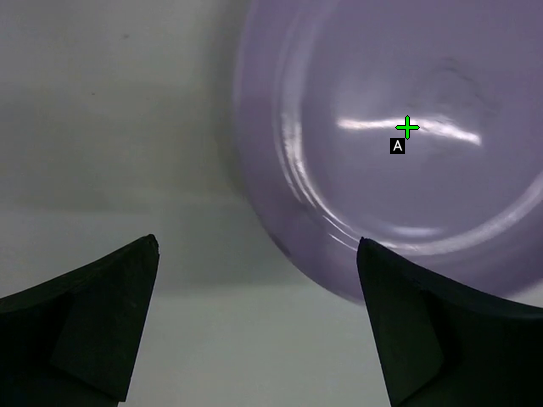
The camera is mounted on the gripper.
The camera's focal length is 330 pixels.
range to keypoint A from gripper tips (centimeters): 9.2
